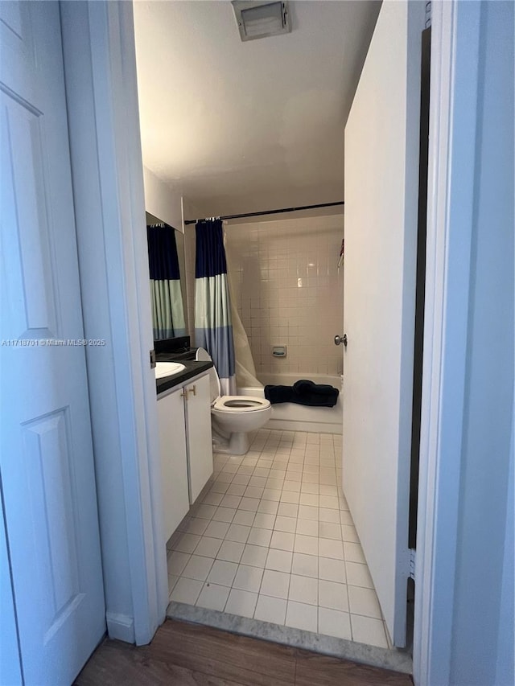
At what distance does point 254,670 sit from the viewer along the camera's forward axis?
2.47 feet

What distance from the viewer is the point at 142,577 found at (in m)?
0.80

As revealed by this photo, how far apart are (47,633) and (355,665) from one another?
2.83 ft

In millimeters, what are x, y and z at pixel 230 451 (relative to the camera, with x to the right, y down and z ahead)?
(-213, 860, 2039)

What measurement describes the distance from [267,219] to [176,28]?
2098mm

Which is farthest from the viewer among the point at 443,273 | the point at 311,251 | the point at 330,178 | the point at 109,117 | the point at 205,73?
the point at 311,251

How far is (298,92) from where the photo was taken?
1.26 metres

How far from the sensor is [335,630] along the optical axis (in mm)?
848

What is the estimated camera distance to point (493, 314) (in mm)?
579

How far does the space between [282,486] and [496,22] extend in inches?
76.3

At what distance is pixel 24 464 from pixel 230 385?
1.76 metres

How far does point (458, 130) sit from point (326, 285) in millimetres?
2547

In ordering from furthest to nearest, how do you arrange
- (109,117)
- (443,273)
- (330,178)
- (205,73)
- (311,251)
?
(311,251)
(330,178)
(205,73)
(109,117)
(443,273)

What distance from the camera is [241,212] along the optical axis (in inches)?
110

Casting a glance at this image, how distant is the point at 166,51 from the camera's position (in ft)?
3.45

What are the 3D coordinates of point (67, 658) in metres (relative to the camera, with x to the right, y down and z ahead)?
(-0.52, 0.86, 0.71)

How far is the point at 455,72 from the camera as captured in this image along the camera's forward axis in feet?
1.78

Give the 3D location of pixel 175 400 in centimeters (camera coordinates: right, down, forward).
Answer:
(-35, 25, 112)

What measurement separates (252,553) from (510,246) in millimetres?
1418

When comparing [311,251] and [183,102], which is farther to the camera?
[311,251]

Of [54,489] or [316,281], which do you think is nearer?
[54,489]

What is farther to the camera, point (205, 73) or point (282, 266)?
point (282, 266)

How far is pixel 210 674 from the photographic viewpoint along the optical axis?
747 mm
